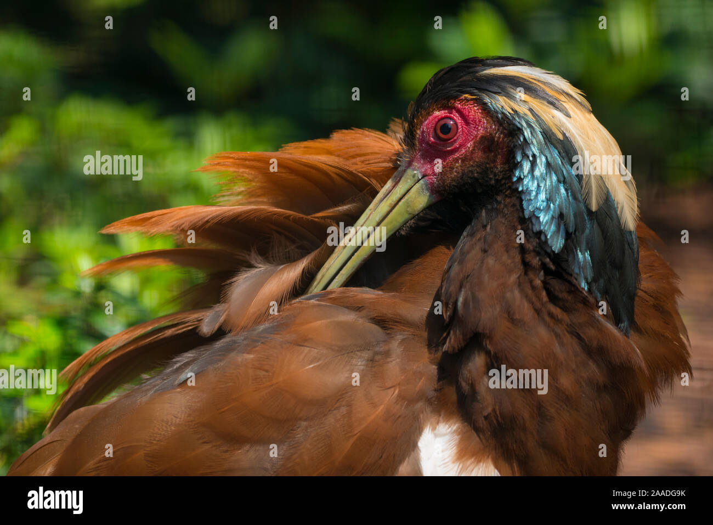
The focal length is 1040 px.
Is the bird small enough across to fit a 400 mm opening?
Answer: yes
